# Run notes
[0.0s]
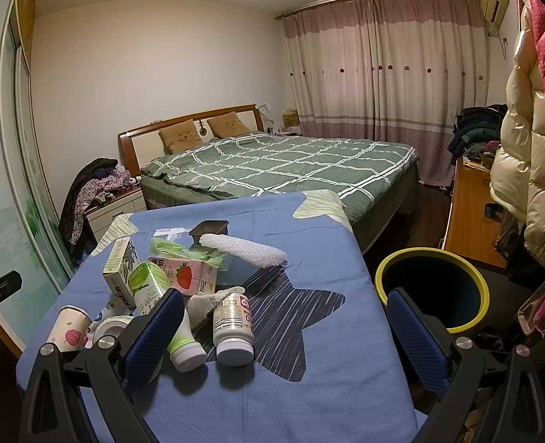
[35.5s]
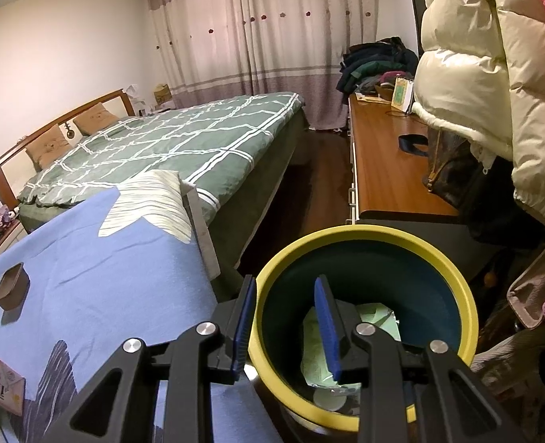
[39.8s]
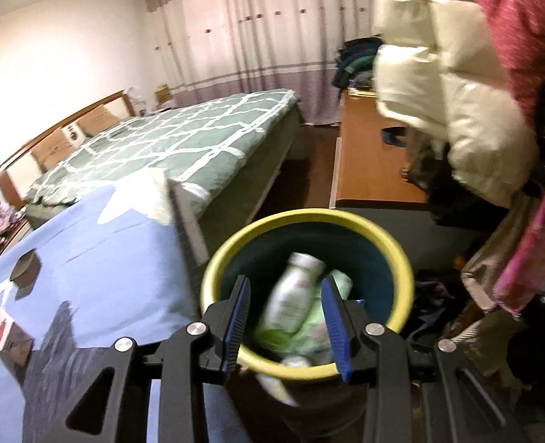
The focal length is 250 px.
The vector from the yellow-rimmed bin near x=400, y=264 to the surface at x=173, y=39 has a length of 12.1 ft.
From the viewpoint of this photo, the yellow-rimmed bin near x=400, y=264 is 0.8 ft away.
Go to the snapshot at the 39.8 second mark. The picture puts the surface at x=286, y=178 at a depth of 6.8 ft.
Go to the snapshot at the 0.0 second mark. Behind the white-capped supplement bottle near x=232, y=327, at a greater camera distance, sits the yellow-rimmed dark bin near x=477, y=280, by 0.3 ft.
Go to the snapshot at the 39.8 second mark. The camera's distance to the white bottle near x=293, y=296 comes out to 1.1 ft.
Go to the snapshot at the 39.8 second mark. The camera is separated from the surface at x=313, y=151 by 7.9 ft.
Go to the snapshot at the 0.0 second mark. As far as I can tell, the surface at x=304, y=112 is 11.3 ft from the camera.
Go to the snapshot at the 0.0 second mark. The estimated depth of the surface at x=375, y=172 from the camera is 4.5 ft.
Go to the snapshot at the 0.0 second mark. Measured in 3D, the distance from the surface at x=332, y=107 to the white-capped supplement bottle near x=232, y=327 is 11.4 ft.
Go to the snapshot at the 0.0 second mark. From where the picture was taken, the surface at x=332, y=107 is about 10.3 ft away.
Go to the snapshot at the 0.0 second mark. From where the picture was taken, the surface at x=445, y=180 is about 7.8 ft away.
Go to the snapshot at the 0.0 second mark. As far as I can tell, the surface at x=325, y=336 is 0.9 ft from the camera.
